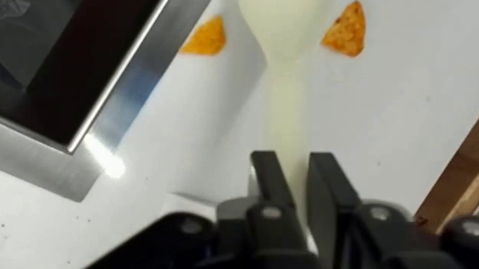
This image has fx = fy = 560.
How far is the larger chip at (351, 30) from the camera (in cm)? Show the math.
Actual size: about 2.2 cm
Opposite edges: (336, 52), (364, 15)
Size in pixels = sqrt((364 - 336)^2 + (52 - 15)^2) = 46 px
Distance from the camera = focal length * actual size / size in pixels = 560 * 2.2 / 46 = 26.8 cm
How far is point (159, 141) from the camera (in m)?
0.240
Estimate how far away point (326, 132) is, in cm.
28.5
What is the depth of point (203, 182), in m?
0.258
